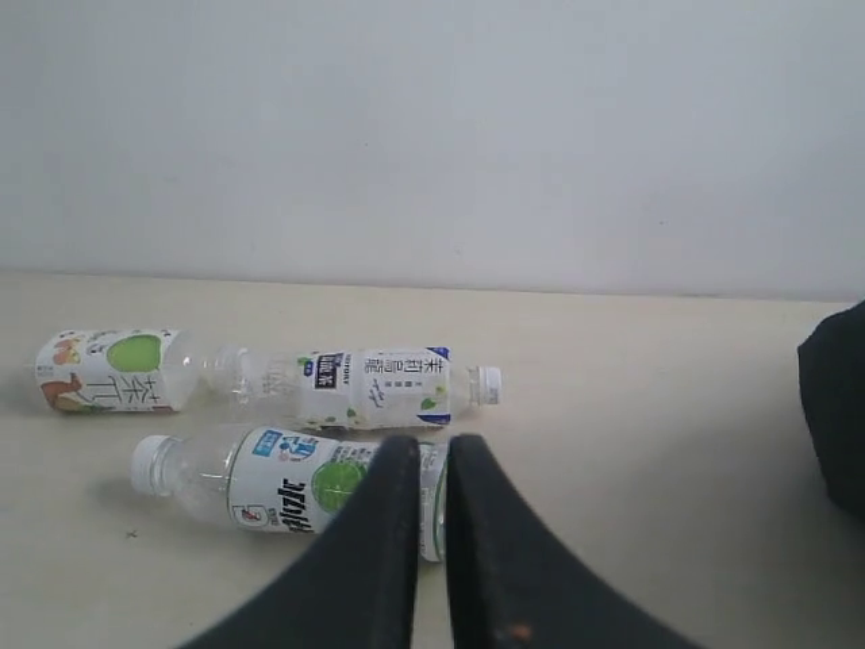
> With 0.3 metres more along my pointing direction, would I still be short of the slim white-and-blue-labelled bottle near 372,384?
Yes.
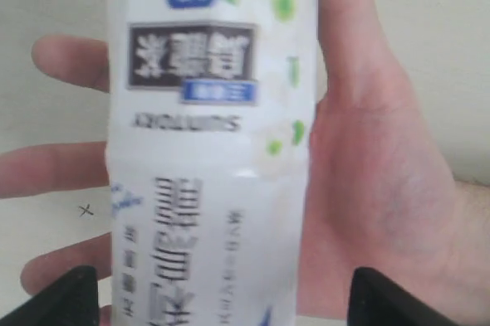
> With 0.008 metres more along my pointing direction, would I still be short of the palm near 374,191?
Yes.
